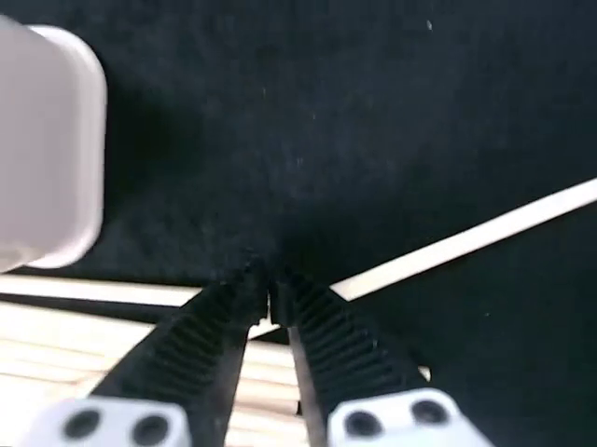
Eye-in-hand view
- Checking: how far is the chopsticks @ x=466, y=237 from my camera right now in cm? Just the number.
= 12.1
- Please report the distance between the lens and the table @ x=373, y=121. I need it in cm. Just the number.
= 11.9
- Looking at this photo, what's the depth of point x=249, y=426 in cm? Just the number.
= 13.4
